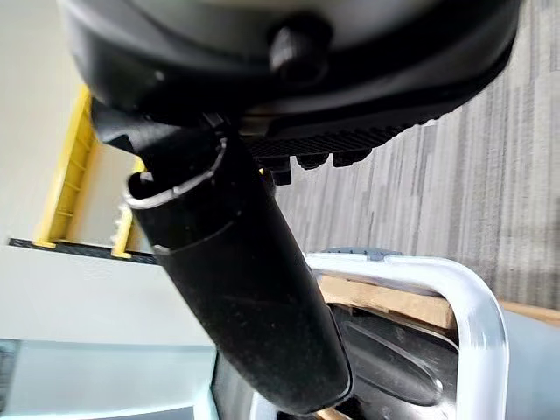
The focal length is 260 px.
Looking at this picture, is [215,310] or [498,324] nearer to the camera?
[215,310]

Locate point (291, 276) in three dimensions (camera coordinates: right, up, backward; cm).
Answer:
(0.3, -1.5, -6.6)

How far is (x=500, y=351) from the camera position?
18.7cm

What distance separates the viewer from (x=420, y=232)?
75.0 cm

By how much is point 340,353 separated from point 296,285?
3.4 cm

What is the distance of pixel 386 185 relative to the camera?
91.3 centimetres

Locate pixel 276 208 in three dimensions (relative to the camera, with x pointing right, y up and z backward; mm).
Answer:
(-1, 2, -67)

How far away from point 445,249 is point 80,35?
2.570ft

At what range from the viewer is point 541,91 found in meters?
0.532

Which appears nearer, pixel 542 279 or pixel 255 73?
pixel 255 73

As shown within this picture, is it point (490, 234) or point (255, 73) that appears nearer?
point (255, 73)

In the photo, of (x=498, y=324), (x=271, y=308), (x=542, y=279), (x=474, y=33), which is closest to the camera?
(x=474, y=33)

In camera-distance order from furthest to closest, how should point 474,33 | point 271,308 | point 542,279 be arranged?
point 542,279, point 271,308, point 474,33

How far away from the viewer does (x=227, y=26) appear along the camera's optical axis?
0.042 meters

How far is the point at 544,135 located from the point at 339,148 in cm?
68.3

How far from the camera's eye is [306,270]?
7.3 cm

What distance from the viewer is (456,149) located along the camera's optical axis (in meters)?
0.693

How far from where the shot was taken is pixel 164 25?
42 millimetres

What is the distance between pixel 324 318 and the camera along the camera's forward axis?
2.97 inches

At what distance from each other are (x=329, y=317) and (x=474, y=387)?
17.6cm

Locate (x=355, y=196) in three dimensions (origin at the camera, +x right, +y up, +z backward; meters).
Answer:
(0.313, 0.084, -1.063)

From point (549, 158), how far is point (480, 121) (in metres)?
0.190

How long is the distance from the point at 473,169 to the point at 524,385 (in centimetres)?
56.1
